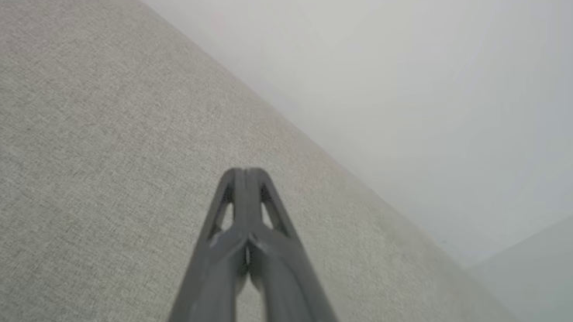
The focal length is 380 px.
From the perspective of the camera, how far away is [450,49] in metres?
0.599

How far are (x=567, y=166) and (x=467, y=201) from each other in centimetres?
17.8

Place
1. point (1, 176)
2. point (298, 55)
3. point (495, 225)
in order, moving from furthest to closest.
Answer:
point (495, 225) → point (298, 55) → point (1, 176)

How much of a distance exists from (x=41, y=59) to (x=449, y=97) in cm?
59.7

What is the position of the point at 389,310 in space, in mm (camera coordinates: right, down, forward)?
(85, 125, 351)

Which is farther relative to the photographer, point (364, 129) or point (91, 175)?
point (364, 129)

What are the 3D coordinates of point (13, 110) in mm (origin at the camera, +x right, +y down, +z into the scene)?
(-159, -29, 204)

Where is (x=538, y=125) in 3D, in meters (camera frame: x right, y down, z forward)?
(0.419, -0.063, 0.680)

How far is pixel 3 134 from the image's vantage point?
0.192m

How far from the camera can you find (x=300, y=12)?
22.39 inches

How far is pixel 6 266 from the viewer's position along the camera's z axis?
6.38 inches

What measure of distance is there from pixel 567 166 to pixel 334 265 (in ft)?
2.012

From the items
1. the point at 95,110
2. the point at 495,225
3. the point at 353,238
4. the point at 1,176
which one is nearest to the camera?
the point at 1,176

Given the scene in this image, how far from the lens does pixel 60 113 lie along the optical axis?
0.226m

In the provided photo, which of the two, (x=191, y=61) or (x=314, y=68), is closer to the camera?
(x=191, y=61)

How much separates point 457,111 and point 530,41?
0.147 metres

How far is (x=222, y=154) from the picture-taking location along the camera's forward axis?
318 mm

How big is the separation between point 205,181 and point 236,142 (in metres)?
0.072

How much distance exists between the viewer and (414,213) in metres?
0.813

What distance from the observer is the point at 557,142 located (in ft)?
2.298

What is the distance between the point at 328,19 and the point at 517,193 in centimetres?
50.1

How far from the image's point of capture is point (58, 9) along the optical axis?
0.290m

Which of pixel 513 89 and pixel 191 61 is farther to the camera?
pixel 513 89
